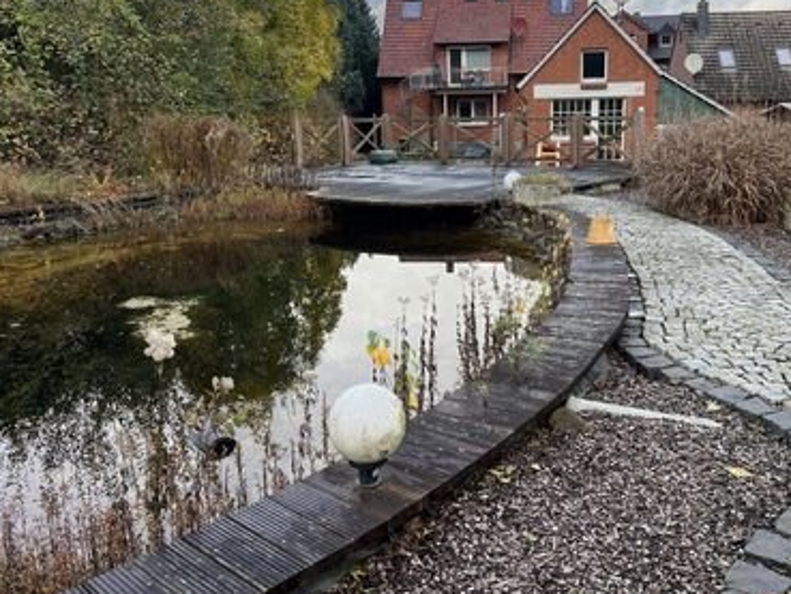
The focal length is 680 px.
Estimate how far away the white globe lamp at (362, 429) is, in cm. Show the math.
Endpoints: (366, 382), (366, 487)
Physical span ≈ 33.2 cm
Apparent span = 487 - 382 = 105 px
Distance = focal length · physical span / apparent span = 680 · 33.2 / 105 = 215.0 cm
